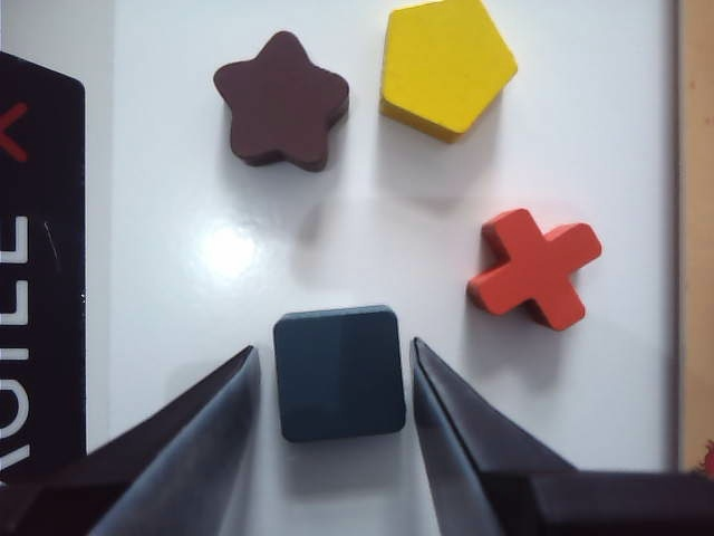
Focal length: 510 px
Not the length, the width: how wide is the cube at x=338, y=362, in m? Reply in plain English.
Side to side, the width of the cube at x=338, y=362 is about 0.032m.

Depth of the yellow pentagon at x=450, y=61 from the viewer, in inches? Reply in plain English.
The range from the camera to the yellow pentagon at x=450, y=61 is 5.3in.

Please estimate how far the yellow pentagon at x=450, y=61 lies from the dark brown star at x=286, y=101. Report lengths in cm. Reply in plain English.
A string stretched from the yellow pentagon at x=450, y=61 to the dark brown star at x=286, y=101 would measure 4.4cm.

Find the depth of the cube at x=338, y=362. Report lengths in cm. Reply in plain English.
The cube at x=338, y=362 is at a depth of 12.9cm.

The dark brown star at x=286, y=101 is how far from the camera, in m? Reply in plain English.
Relative to the camera, the dark brown star at x=286, y=101 sits at a depth of 0.133m.

